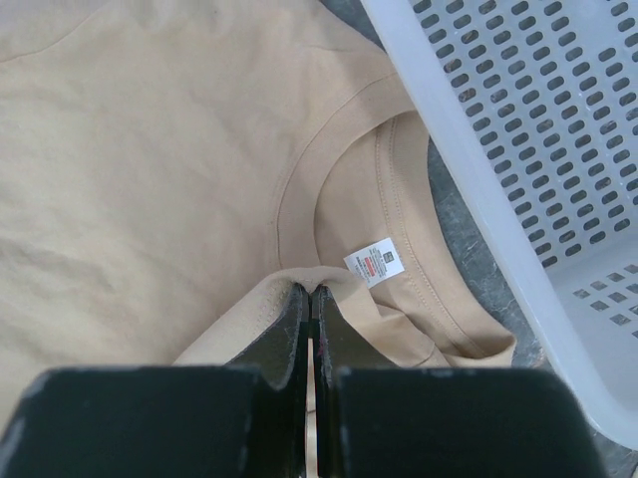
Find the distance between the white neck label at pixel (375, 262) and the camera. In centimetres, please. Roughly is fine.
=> ~25 centimetres
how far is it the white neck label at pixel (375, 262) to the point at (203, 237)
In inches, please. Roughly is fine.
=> ~4 inches
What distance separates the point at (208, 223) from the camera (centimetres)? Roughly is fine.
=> ~25 centimetres
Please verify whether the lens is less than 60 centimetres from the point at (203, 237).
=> Yes
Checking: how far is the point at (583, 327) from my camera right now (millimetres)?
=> ~203 millimetres
